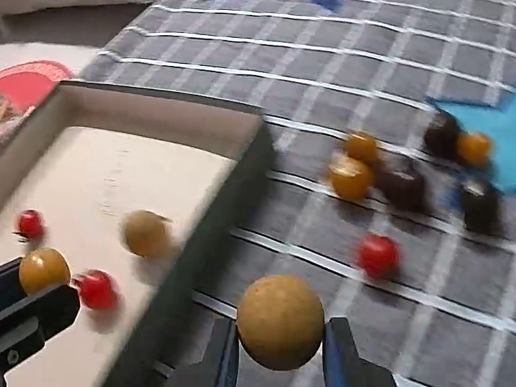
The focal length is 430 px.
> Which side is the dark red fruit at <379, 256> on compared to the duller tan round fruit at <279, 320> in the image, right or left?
right
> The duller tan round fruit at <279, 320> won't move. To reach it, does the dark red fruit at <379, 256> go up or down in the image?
down
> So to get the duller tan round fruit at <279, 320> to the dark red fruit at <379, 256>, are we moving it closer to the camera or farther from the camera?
farther
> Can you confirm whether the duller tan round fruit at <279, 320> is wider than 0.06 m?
no
